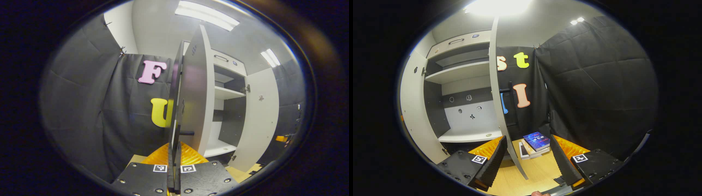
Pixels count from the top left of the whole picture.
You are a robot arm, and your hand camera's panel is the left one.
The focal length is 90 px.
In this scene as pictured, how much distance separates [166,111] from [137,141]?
19.6 centimetres

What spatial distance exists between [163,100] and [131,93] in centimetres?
14.2

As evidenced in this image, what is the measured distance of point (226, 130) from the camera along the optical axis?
26.6cm

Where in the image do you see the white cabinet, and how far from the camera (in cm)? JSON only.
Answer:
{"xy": [226, 93], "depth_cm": 22.3}

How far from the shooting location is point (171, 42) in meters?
0.748

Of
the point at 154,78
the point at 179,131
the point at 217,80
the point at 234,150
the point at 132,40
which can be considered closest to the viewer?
the point at 179,131

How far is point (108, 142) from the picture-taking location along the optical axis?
0.860ft

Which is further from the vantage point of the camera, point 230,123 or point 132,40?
point 132,40

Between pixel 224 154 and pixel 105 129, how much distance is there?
19.40 inches

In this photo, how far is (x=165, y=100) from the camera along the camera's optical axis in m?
0.371

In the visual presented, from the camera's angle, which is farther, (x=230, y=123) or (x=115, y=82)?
(x=115, y=82)

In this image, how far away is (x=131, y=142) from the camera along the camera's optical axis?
29.8 cm

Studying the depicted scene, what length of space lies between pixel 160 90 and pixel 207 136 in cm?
32.3

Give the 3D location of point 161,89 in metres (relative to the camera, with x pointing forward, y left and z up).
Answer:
(0.382, 0.056, 0.048)

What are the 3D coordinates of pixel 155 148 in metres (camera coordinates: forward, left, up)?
(0.325, 0.082, -0.244)

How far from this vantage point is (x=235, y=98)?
0.252m

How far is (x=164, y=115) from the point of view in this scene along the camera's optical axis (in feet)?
1.160

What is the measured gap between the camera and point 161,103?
36.4 centimetres
